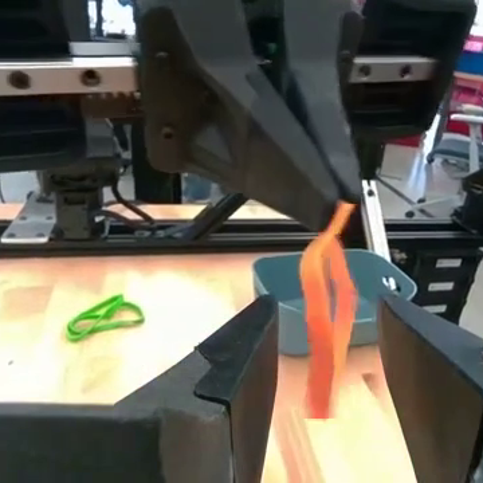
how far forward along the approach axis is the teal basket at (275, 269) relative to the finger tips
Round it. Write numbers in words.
Thirty-three centimetres.

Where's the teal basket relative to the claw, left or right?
Left.

